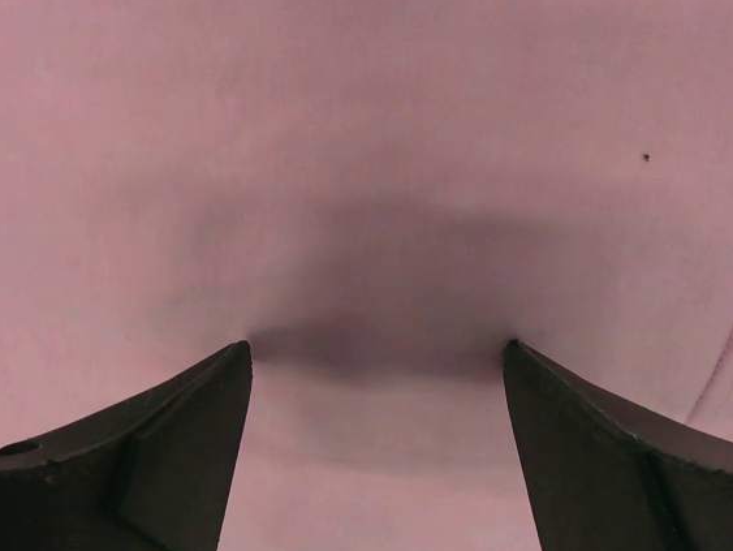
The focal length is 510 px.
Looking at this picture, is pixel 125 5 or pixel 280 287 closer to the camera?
pixel 125 5

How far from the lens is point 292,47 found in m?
0.12

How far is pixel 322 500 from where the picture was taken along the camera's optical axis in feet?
0.60

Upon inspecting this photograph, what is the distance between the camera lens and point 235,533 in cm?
19.7

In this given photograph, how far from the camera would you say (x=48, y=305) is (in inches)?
6.21

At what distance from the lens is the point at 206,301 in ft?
0.50

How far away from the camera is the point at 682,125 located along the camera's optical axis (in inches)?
4.66

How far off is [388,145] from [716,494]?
98mm

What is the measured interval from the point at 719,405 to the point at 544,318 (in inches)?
2.52

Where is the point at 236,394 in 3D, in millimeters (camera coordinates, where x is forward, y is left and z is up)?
(133, 34, -31)

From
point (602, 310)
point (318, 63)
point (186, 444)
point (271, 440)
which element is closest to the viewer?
point (186, 444)

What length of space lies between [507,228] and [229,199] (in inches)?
2.89

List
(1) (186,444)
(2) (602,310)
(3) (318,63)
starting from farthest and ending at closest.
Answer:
(2) (602,310)
(3) (318,63)
(1) (186,444)

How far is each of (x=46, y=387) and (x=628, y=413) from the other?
17.6cm

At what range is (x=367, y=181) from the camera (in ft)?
0.43

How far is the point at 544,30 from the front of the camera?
11.3 centimetres

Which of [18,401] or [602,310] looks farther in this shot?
[18,401]

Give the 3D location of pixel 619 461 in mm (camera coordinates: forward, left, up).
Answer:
(76, -39, -29)

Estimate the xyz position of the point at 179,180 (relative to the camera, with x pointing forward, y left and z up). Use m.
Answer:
(0.136, 0.049, 0.025)

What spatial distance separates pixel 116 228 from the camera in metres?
0.14

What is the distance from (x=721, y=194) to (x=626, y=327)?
0.137 ft

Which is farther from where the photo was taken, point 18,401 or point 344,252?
point 18,401

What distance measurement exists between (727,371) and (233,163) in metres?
0.15
